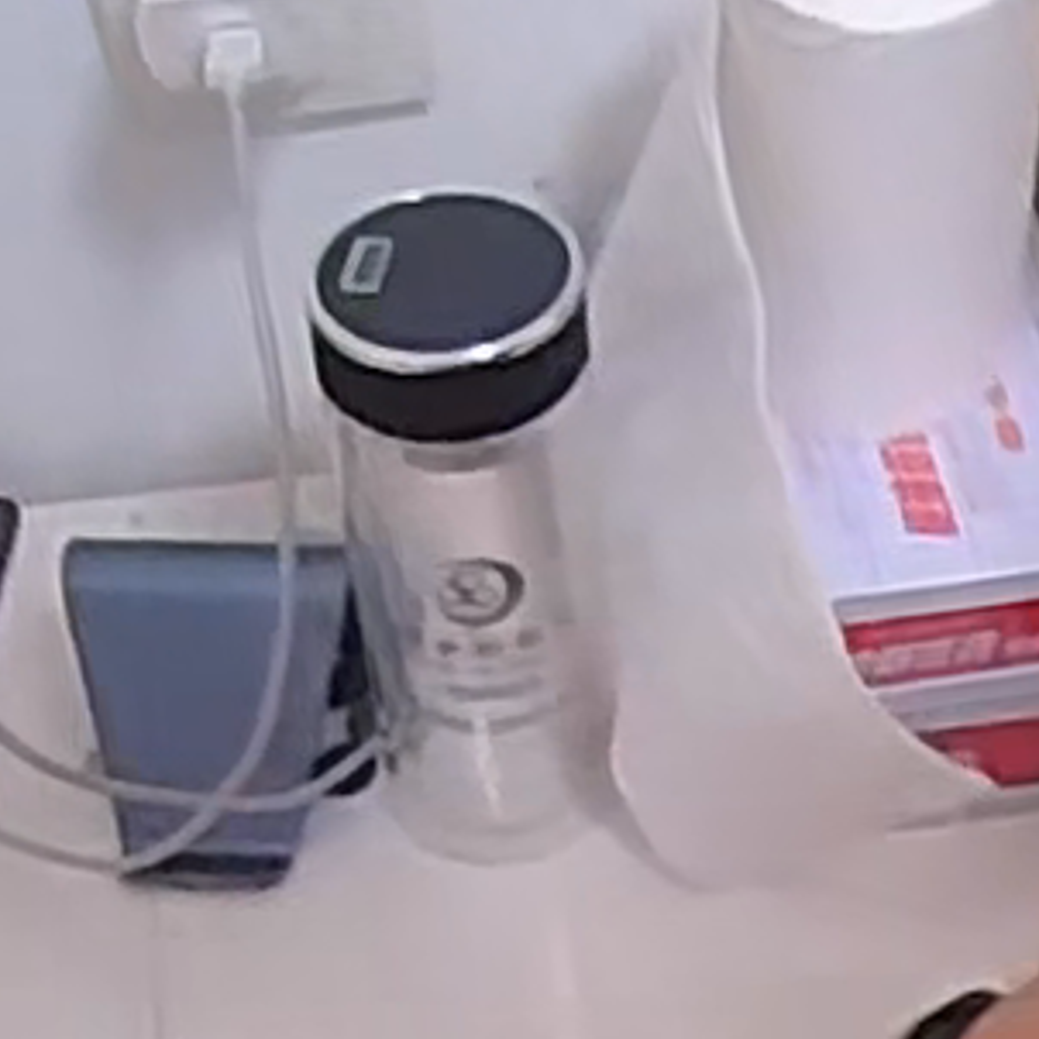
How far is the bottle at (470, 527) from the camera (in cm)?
61.4
